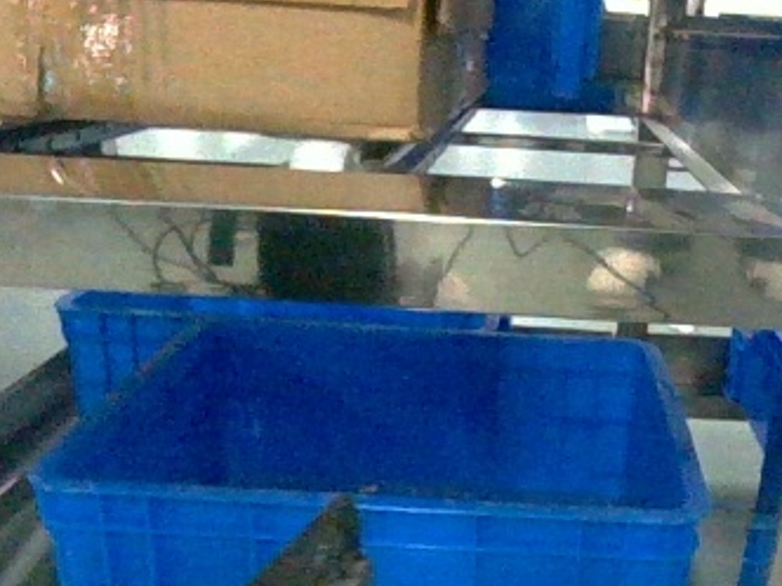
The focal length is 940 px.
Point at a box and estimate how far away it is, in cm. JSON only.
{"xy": [521, 476], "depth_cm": 88.6}
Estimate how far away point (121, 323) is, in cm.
86.6
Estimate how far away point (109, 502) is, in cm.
55.7
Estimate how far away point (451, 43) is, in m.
0.454
